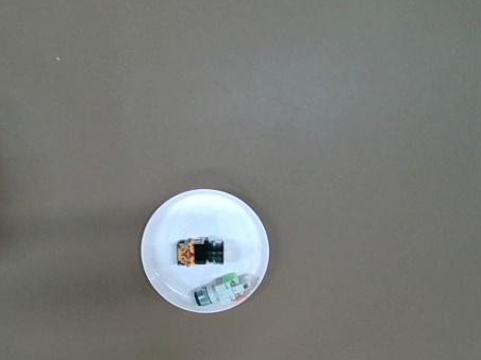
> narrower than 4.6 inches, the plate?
Nope.
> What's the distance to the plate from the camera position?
Depth: 23.5 inches.
